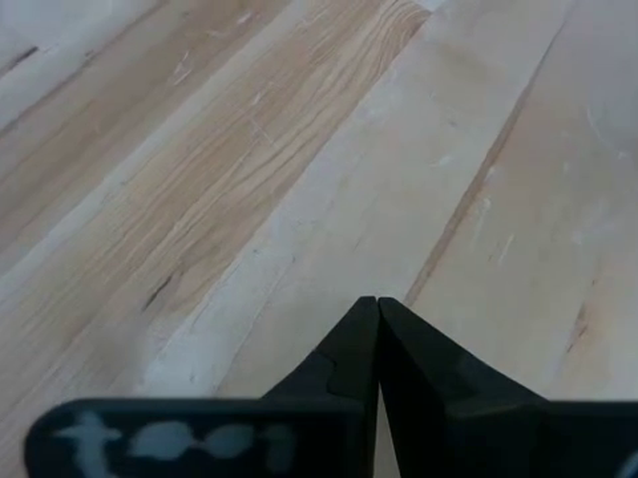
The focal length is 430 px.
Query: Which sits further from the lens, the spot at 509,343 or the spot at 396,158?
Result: The spot at 396,158 is the more distant one.
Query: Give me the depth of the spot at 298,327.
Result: Depth: 10.4 centimeters.
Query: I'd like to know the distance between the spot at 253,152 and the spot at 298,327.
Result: roughly 5.3 centimeters
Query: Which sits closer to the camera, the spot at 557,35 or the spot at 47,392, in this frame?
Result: The spot at 47,392 is nearer the lens.
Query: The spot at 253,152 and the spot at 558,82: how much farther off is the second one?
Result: by 2.1 centimeters
